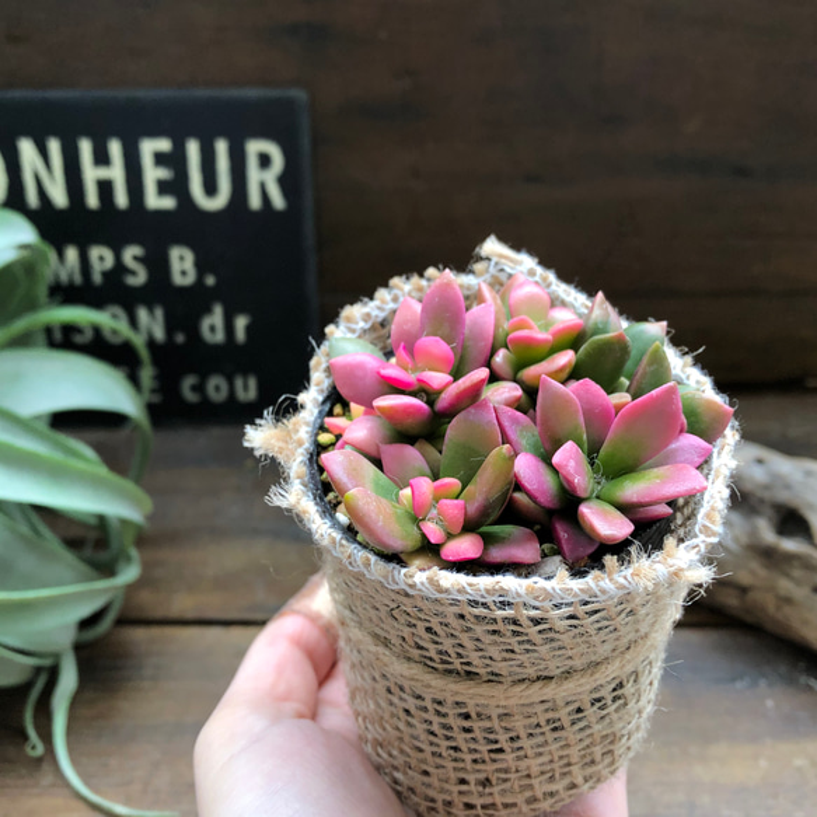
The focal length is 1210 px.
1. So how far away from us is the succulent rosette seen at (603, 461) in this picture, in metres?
roughly 0.25 m
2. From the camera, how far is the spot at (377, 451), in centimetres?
roughly 26 cm
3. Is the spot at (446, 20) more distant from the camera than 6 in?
yep
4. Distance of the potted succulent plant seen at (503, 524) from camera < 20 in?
yep
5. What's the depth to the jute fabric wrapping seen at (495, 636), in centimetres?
roughly 25 cm
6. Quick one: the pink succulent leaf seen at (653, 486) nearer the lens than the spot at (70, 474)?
yep
